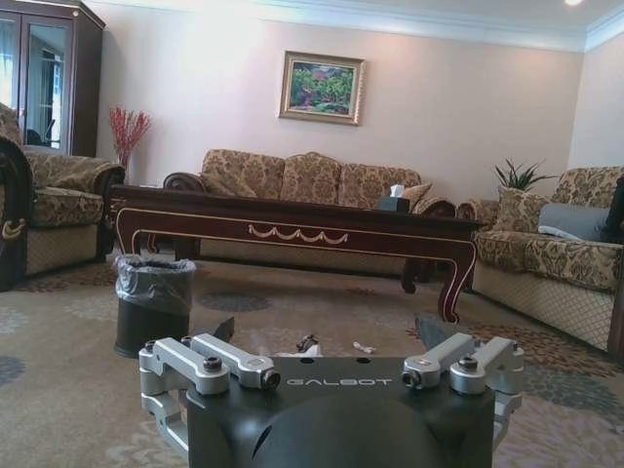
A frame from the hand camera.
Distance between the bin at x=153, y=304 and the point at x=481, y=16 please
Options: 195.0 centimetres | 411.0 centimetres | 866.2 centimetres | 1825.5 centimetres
411.0 centimetres
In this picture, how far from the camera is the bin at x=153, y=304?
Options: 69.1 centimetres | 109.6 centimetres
109.6 centimetres
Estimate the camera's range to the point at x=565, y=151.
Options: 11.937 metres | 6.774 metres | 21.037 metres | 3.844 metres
3.844 metres
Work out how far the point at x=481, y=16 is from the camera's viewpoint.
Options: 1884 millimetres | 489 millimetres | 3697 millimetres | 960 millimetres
3697 millimetres
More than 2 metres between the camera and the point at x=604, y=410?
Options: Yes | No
No
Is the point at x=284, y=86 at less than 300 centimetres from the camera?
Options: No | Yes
No
